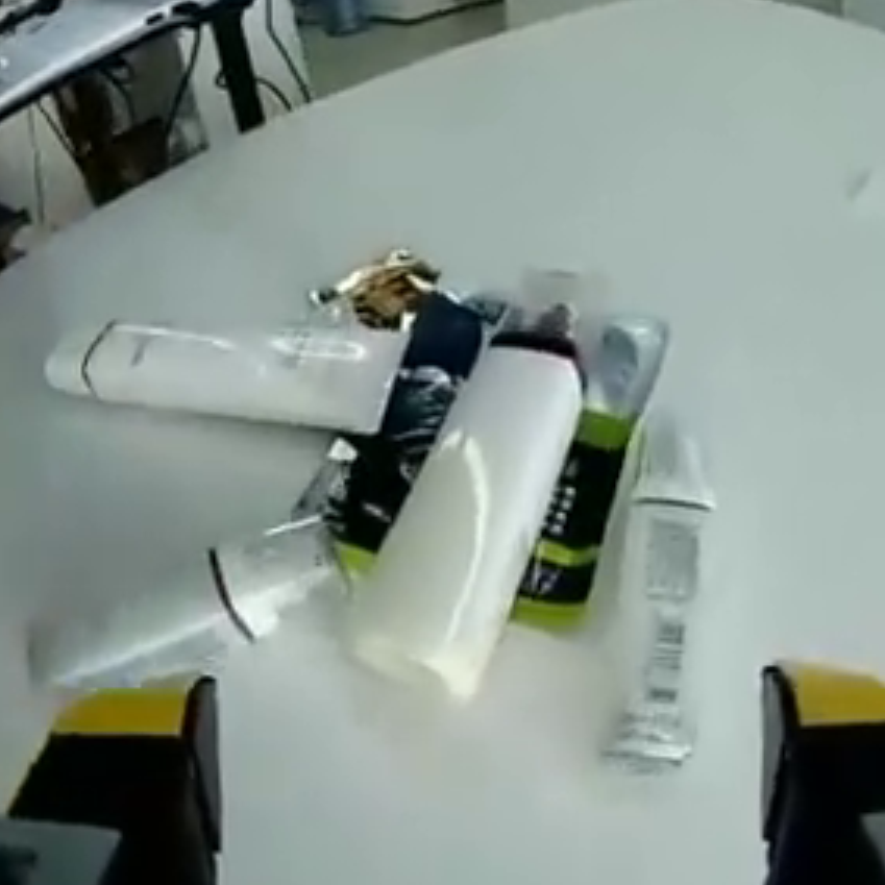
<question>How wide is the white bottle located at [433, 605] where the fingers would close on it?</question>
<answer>0.041 m</answer>
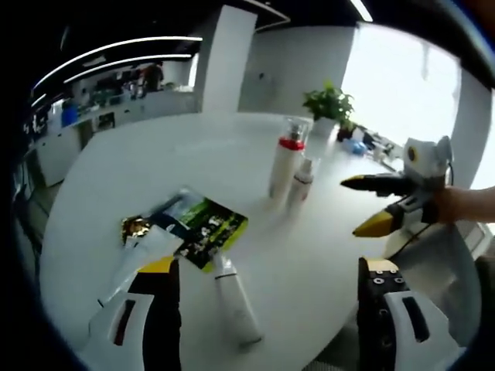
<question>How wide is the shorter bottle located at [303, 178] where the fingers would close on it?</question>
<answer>0.030 m</answer>
